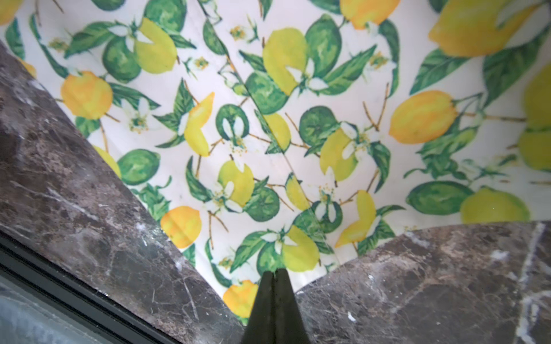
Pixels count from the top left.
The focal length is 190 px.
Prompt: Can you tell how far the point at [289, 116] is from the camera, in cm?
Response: Close to 11.5 cm.

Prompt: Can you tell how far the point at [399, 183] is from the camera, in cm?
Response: Close to 11.7 cm.

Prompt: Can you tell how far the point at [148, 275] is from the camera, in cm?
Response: Close to 17.5 cm.

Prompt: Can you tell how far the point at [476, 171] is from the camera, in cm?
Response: Close to 10.7 cm.

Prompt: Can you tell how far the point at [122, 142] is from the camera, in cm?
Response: Close to 13.4 cm.

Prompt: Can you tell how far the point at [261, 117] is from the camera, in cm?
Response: Close to 11.7 cm.

